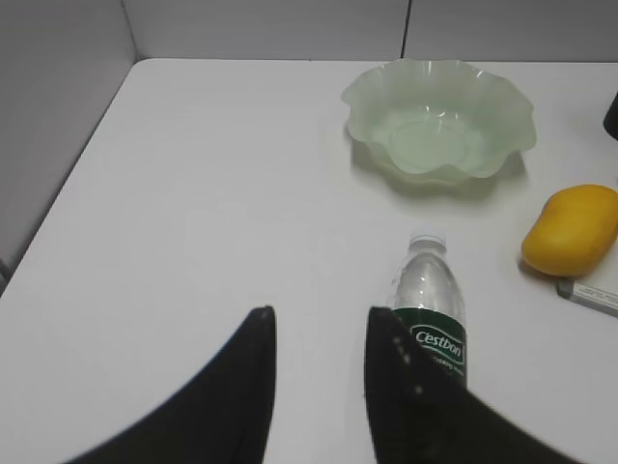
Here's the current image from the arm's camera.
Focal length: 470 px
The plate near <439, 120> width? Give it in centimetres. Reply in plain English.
For the plate near <439, 120>, the width is 19.8 centimetres.
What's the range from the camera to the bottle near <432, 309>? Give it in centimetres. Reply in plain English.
From the lens, the bottle near <432, 309> is about 35.2 centimetres away.
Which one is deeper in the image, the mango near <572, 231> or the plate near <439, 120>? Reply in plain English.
Checking the plate near <439, 120> against the mango near <572, 231>, the farther from the camera turns out to be the plate.
